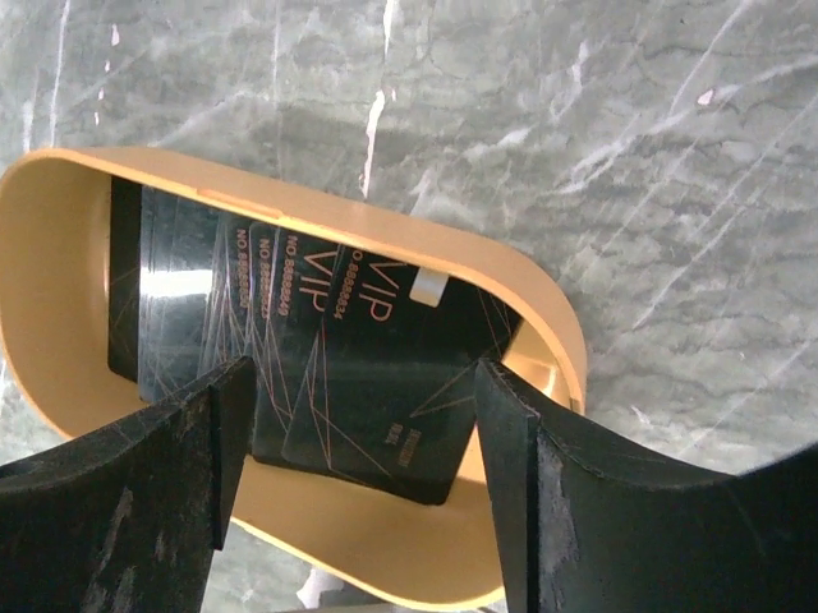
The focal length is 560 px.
What is the fingertip distance to the card at pixel (410,326)?
(1) 23 mm (2) 40 mm
(1) 23 mm

